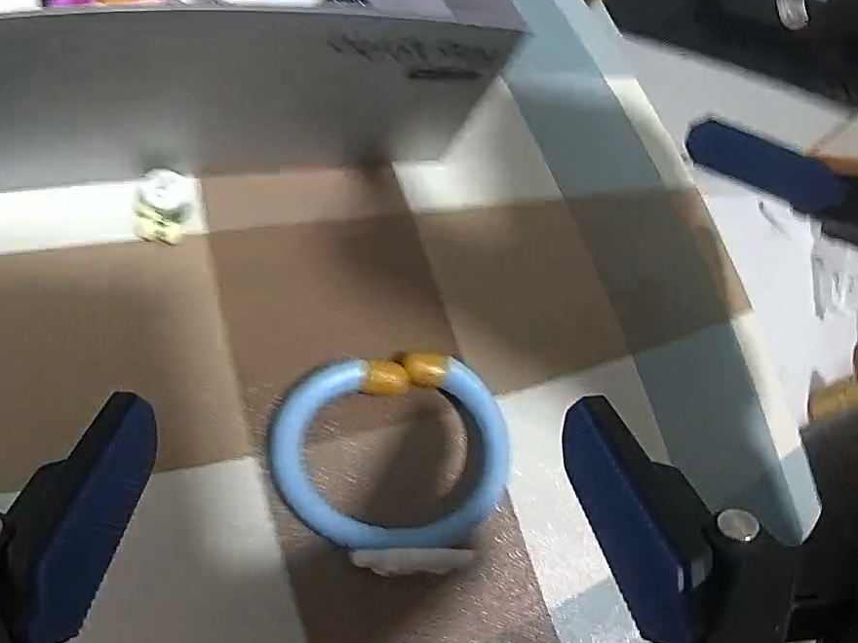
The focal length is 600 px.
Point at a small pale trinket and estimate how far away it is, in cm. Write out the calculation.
Location: (164, 210)
Edge pixels: (159, 242), (169, 170)
Size in pixels = sqrt((169 - 159)^2 + (242 - 170)^2) = 73 px
Real size: about 1.9 cm
Distance = focal length * real size / size in pixels = 600 * 1.9 / 73 = 15.6 cm
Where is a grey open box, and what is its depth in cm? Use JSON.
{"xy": [164, 94], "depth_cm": 13.3}
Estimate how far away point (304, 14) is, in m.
0.124
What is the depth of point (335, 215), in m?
0.175
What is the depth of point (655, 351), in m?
0.187
